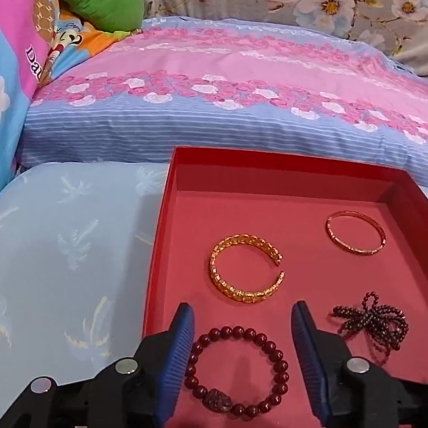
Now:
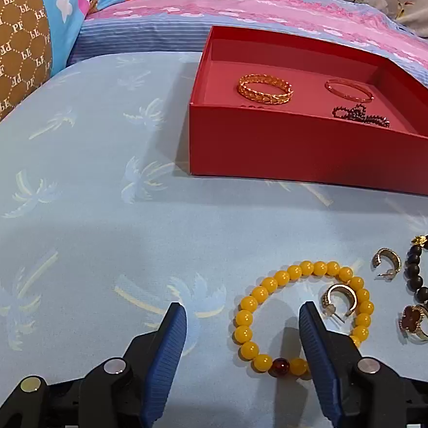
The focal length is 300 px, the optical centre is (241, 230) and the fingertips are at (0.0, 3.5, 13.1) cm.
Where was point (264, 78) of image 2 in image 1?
[245, 239]
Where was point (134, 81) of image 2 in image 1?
[77, 242]
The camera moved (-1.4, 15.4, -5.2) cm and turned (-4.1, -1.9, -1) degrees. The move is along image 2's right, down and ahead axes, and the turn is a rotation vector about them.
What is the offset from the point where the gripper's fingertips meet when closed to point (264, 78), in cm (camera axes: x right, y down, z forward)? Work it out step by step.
In image 1: (245, 239)
Lens distortion: too large to triangulate
Depth by eye ≈ 29.4 cm
Right of the camera ≈ 2.5 cm
Down from the camera ≈ -16.5 cm
Offset = (right, down, depth) - fingertips = (2.5, -16.5, 29.4) - (0.0, 3.5, 13.1) = (2.5, -20.0, 16.3) cm
Would closing now pinch that exact spot? no
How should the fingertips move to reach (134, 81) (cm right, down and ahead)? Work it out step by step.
In image 1: (77, 242)
Lens distortion: too large to triangulate
Depth by eye ≈ 27.8 cm
Right of the camera ≈ -11.4 cm
Down from the camera ≈ -16.0 cm
Offset = (right, down, depth) - fingertips = (-11.4, -16.0, 27.8) - (0.0, 3.5, 13.1) = (-11.4, -19.5, 14.7) cm
Would closing now pinch that exact spot? no
